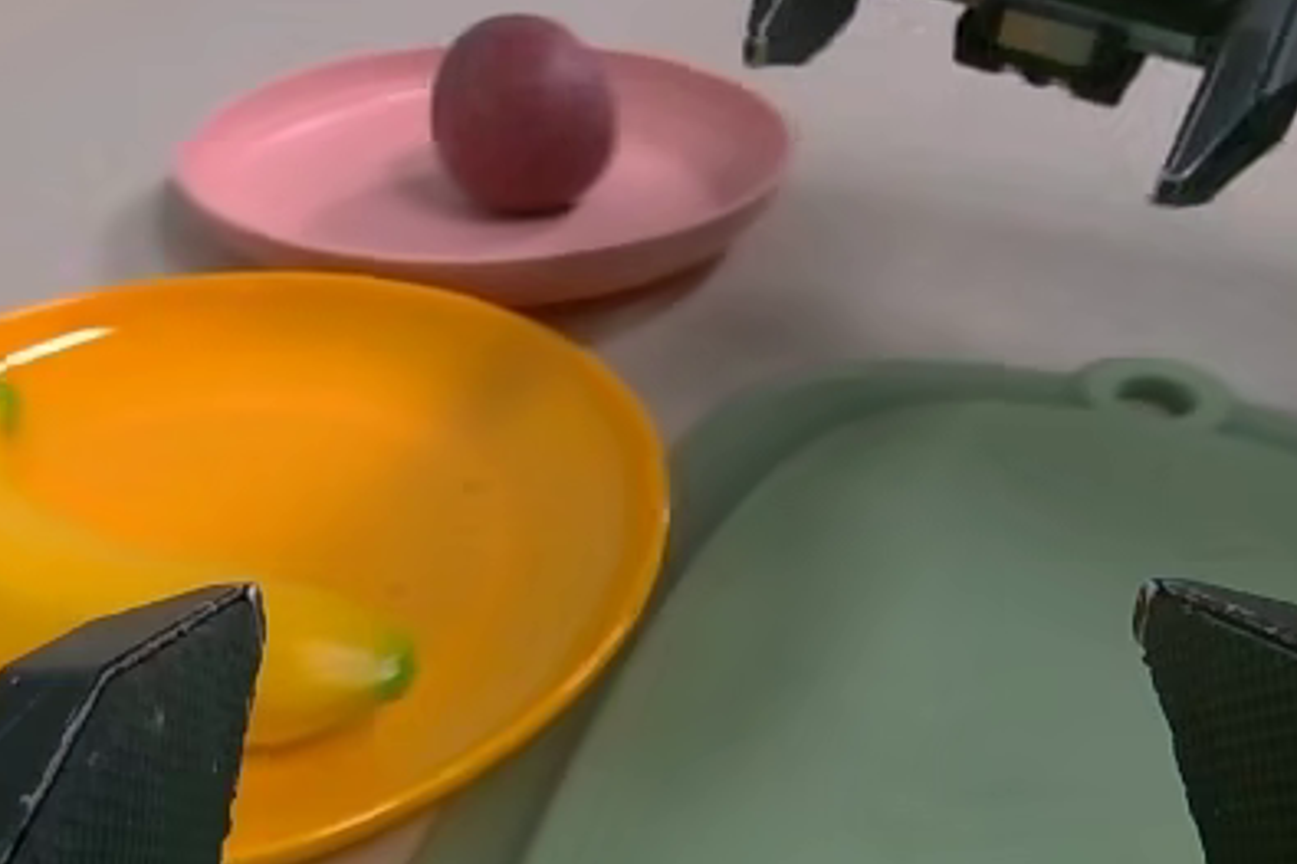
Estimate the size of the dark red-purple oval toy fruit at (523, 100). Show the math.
True size ≈ 6.2 cm
Endpoints: (523, 14), (523, 211)
Size in pixels = 211 − 14 = 197 px
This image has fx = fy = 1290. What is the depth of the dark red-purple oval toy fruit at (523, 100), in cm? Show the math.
Depth = focal length × true size ÷ size in pixels = 1290 × 6.2 ÷ 197 = 40.6 cm
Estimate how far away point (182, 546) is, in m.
0.27
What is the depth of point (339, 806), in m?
0.20
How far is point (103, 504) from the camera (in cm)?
28.7
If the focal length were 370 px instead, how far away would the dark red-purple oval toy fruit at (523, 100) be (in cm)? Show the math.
Depth = focal length × true size ÷ size in pixels = 370 × 6.2 ÷ 197 = 11.6 cm
